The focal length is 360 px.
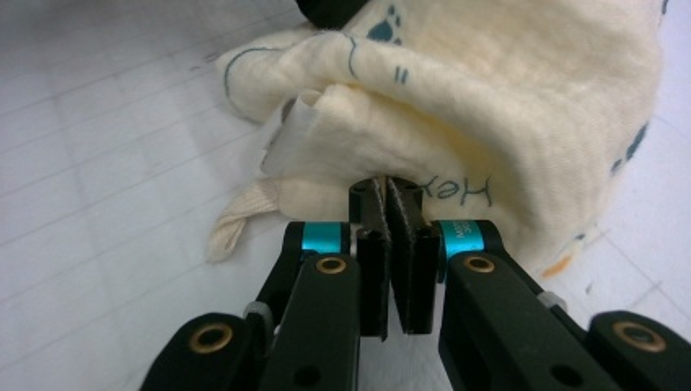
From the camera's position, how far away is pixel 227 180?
125 millimetres

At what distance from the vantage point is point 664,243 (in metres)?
0.113

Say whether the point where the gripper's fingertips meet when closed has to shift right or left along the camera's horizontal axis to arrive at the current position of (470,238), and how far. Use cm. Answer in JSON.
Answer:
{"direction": "right", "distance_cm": 1.7}

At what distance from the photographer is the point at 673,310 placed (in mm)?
103

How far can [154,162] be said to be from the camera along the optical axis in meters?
0.129

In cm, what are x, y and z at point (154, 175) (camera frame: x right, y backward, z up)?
(-6.8, -12.6, 0.7)

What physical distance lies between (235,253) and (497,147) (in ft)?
0.268

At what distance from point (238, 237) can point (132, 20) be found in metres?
0.129

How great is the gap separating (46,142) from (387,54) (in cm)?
13.4

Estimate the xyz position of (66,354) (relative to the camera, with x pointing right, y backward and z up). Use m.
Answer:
(-0.078, -0.098, -0.045)

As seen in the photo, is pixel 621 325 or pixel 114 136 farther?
pixel 114 136

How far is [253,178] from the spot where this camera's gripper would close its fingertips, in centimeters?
4.4

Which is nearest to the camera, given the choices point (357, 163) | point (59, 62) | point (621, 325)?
point (621, 325)

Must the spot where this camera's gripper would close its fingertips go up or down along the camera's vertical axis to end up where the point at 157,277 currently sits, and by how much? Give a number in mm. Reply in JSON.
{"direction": "down", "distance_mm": 19}

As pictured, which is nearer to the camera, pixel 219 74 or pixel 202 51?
pixel 219 74

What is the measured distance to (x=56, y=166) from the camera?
128mm

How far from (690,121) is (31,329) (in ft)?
0.778

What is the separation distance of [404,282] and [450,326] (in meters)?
0.012

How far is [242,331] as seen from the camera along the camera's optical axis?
55mm

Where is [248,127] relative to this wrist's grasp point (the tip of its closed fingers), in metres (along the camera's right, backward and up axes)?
(-0.046, -0.024, 0.032)

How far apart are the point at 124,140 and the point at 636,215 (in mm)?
184

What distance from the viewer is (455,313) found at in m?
0.066

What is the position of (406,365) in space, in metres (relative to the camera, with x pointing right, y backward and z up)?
(0.017, -0.096, -0.047)

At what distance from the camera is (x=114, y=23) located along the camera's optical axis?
0.547 ft

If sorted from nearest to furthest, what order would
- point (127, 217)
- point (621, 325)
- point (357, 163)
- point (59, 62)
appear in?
1. point (621, 325)
2. point (357, 163)
3. point (127, 217)
4. point (59, 62)

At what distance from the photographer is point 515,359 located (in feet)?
0.154

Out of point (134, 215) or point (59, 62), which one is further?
point (59, 62)
